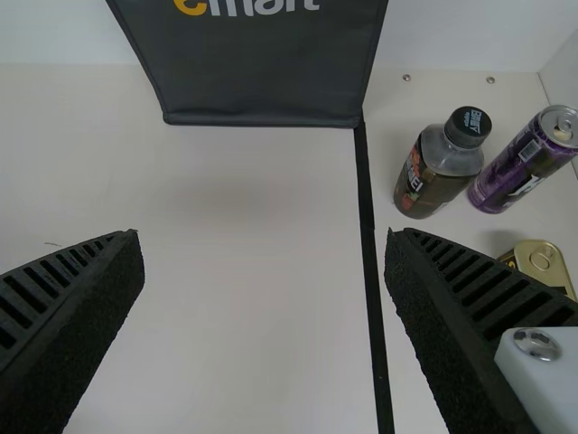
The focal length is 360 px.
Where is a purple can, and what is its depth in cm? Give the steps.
Position in the image: (524, 163)
Edge pixels: (511, 140), (542, 180)
Apparent size = √((542 − 511)² + (180 − 140)²) = 51 px
Actual size ≈ 5.7 cm
Distance = focal length × actual size / apparent size = 360 × 5.7 / 51 = 40.2 cm
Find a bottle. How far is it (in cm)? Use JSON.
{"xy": [437, 163], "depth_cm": 37.3}
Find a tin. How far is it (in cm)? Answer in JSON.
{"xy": [540, 260], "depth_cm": 41.2}
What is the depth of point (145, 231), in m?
0.470
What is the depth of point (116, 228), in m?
0.472
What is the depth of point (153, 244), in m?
0.462
